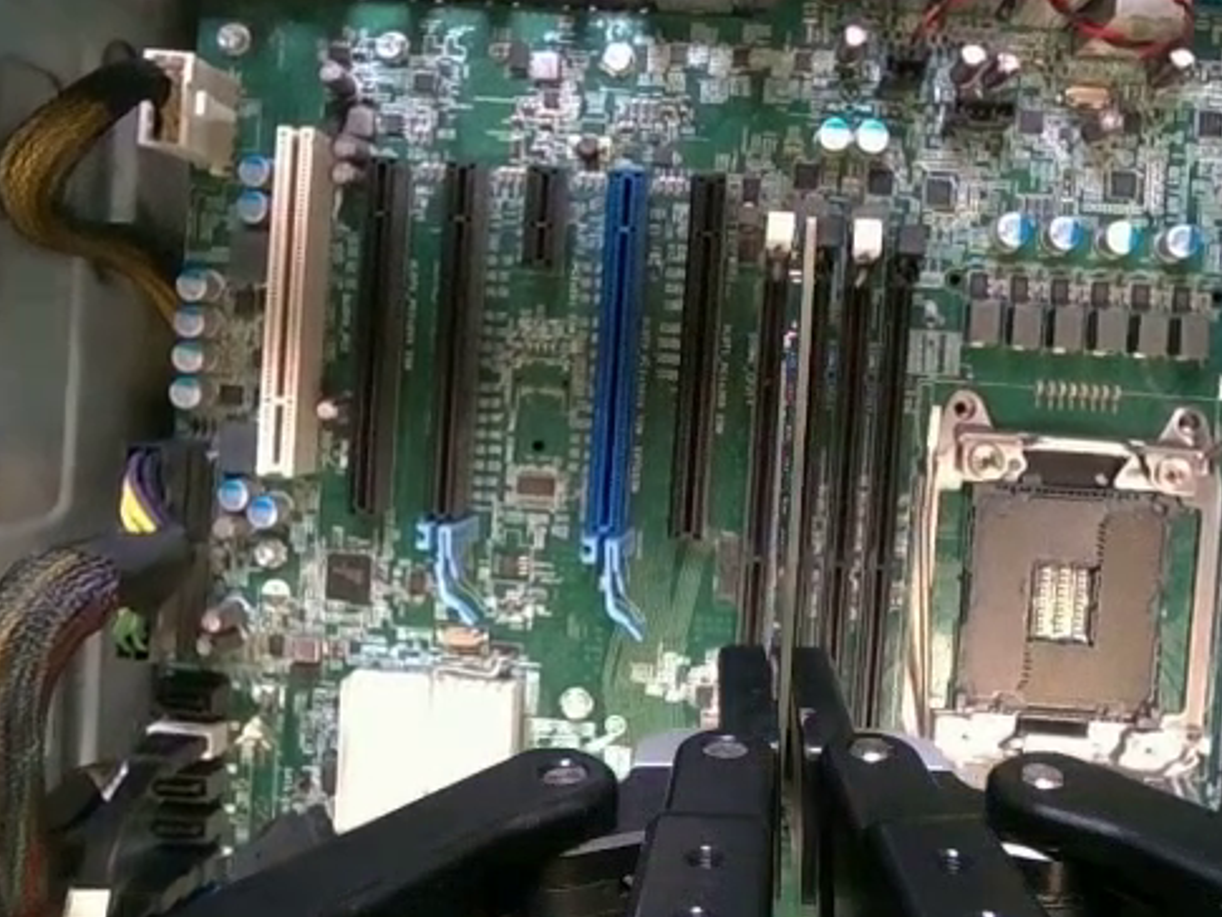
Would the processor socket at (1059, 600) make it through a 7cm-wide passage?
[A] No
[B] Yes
B
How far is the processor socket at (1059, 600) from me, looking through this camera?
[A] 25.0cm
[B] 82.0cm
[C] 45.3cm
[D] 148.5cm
A
